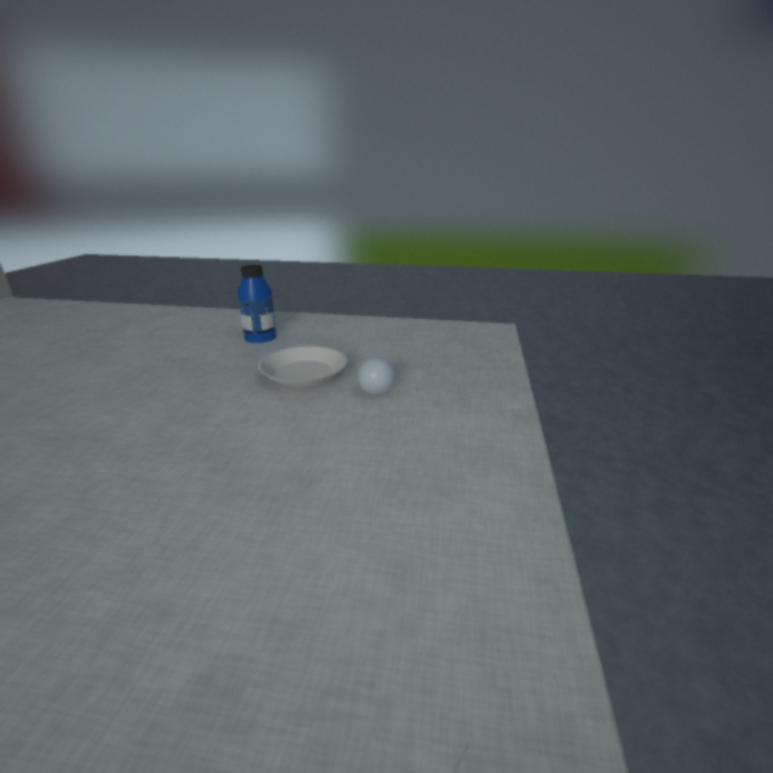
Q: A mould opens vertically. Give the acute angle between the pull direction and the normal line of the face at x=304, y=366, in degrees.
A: 2 degrees
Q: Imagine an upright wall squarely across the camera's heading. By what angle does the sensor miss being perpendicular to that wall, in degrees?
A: 64 degrees
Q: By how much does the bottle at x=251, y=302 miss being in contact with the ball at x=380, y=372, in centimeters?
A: 21.6 centimetres
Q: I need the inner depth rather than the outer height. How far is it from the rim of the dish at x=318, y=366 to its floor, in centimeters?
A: 1.4 centimetres
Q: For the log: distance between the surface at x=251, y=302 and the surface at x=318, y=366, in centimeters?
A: 15.2 centimetres
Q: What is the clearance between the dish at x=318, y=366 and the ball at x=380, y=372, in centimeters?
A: 2.9 centimetres
